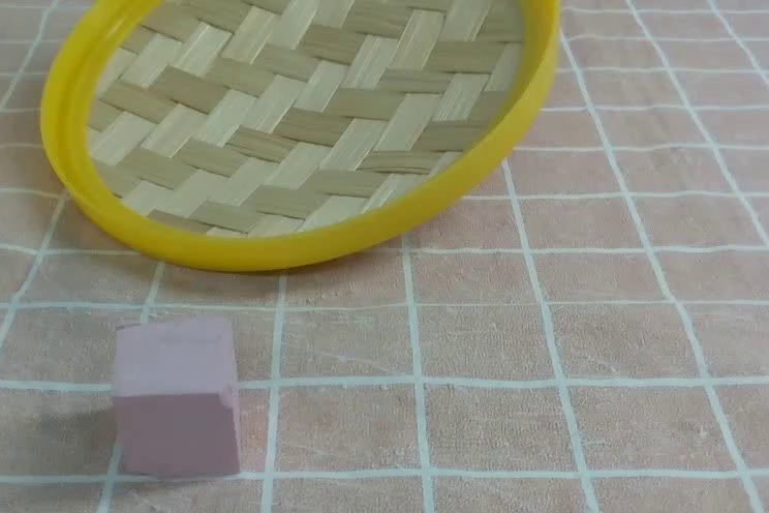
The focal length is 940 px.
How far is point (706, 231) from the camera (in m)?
0.388
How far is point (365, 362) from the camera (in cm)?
32.9
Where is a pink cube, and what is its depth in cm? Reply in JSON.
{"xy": [175, 395], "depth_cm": 26.5}
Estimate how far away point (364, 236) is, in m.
0.357
